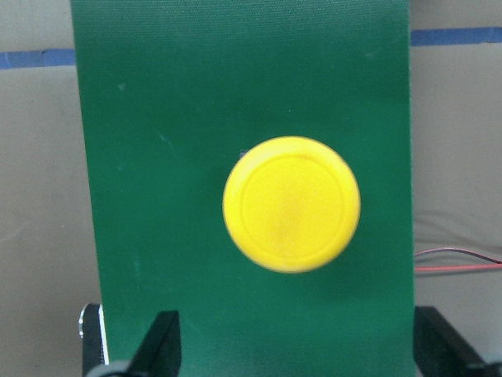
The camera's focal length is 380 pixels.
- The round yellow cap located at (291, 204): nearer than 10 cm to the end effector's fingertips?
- yes
